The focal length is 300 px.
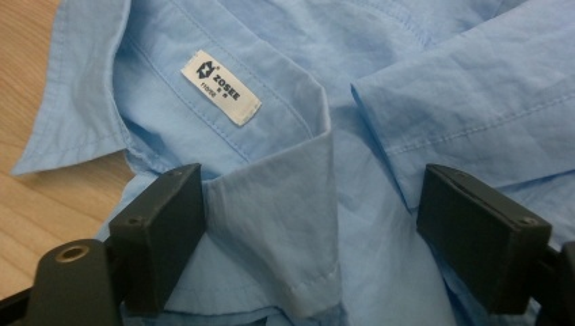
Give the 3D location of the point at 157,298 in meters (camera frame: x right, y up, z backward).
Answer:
(-0.029, -0.031, -0.067)

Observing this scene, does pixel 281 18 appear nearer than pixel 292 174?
No

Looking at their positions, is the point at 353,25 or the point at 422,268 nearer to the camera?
the point at 422,268

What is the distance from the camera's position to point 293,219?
0.078 metres

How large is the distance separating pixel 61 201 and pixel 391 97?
0.417 ft

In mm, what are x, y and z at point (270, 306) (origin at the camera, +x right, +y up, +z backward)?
(-5, -40, -82)

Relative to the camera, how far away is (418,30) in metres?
0.102

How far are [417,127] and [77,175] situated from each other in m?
0.130

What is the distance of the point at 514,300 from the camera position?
66 mm

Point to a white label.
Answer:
(221, 86)

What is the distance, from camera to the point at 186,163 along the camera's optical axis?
0.096 meters

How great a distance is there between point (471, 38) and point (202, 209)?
96mm

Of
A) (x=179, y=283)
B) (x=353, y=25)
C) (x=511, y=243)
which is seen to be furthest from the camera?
(x=353, y=25)

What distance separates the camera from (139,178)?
0.093 meters

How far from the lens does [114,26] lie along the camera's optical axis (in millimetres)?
111

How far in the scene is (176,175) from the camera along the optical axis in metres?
0.083

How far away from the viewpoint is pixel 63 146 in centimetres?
10.8

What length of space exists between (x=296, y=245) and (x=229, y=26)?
89 millimetres
